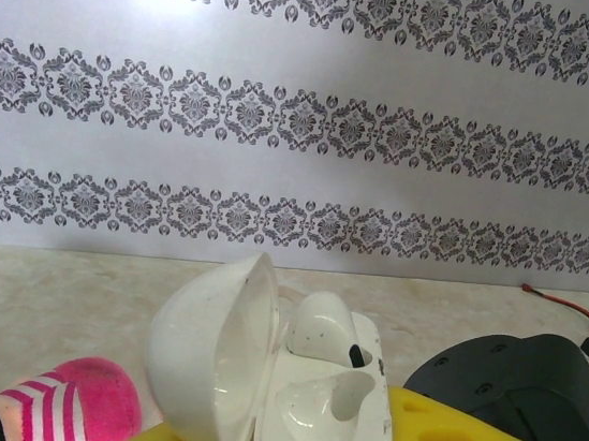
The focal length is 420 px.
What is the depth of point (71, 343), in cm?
41.1
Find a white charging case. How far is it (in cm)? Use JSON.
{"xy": [226, 381], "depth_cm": 5.9}
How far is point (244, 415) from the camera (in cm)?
6.2
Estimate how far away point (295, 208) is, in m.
0.547
